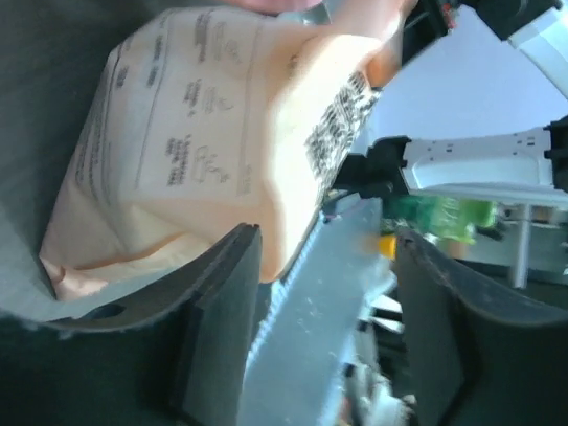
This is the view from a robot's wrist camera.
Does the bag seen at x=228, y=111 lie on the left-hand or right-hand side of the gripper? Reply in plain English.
Relative to my fingers, the bag seen at x=228, y=111 is on my left.
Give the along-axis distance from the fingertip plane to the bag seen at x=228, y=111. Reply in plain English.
Along where the gripper points, the separation between its tips and the bag seen at x=228, y=111 is 7.5 cm.
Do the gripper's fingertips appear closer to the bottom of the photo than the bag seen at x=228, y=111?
Yes.
